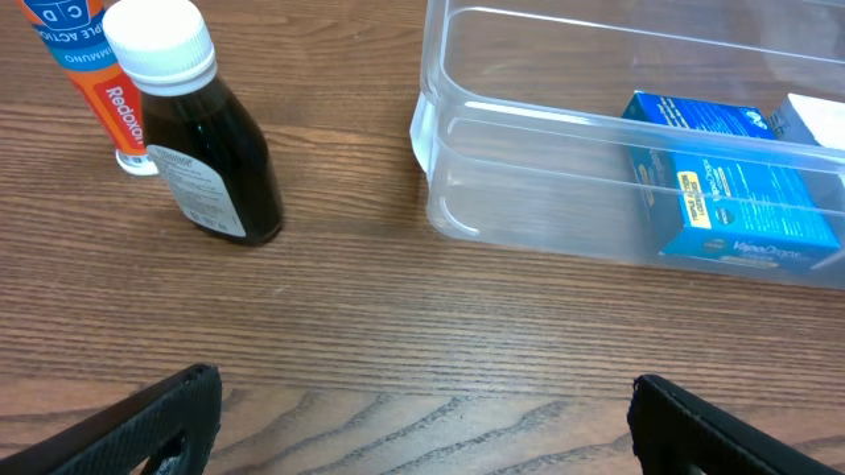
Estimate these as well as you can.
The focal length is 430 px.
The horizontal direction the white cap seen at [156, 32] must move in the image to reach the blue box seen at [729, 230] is right.
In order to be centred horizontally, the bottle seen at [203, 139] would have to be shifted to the right.
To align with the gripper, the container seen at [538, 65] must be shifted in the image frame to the left.
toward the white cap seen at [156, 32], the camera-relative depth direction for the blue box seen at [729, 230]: closer
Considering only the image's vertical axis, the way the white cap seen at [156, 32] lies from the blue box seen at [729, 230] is up.
